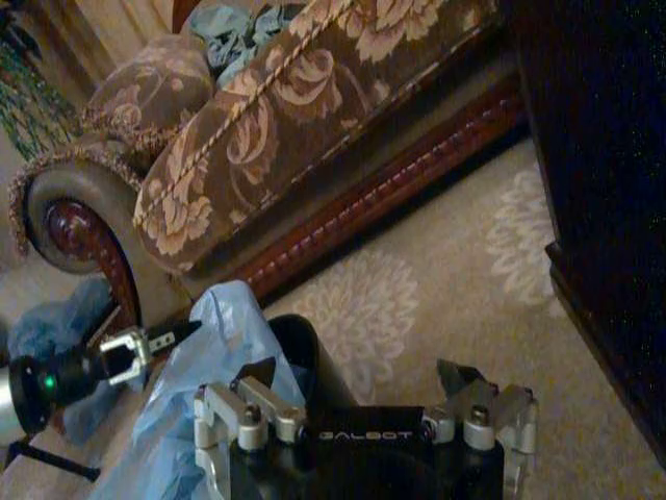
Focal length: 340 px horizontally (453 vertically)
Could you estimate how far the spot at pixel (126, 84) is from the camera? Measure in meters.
0.911 m
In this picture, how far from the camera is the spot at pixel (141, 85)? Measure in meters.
0.911 m
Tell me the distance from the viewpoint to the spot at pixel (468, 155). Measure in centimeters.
81.0 cm
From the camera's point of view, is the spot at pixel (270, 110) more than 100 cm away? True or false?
False
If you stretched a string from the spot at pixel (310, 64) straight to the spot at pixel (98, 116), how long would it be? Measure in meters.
0.619 m
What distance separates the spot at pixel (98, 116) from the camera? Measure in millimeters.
893 mm
